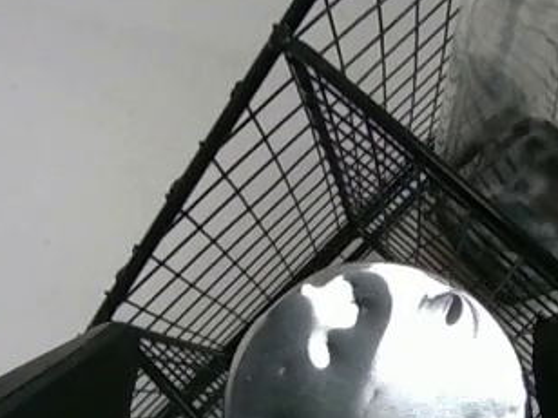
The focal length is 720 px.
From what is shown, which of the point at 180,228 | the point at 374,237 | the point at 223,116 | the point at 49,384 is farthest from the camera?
the point at 180,228

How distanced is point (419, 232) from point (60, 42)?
0.693 ft

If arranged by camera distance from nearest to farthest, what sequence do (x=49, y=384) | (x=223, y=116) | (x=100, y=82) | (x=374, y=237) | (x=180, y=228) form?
(x=49, y=384) < (x=223, y=116) < (x=374, y=237) < (x=180, y=228) < (x=100, y=82)

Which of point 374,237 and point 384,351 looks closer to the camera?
point 384,351

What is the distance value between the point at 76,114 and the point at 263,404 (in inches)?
10.84

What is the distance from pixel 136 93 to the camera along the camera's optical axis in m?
0.367

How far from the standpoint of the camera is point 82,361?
12.5 centimetres

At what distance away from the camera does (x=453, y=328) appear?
12.2 centimetres

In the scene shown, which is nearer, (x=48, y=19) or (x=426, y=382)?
(x=426, y=382)

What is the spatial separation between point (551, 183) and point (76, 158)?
11.21 inches

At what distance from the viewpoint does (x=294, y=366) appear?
0.125m

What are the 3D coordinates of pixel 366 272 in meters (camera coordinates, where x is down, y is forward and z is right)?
(0.011, 0.126, 0.016)

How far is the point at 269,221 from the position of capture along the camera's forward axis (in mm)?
337

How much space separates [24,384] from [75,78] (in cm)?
28.9

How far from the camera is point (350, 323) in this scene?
0.410 feet

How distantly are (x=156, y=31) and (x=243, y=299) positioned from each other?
0.487ft

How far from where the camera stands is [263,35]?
364mm

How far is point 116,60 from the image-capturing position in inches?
14.73

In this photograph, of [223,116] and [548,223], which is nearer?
[548,223]

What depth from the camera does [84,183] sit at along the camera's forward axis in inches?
14.12

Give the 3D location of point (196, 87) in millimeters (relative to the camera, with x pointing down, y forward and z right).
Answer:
(-59, 362, -40)

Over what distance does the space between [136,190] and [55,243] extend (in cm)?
4.6

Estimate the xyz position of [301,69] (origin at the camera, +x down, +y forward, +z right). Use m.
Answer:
(-0.029, 0.153, 0.005)
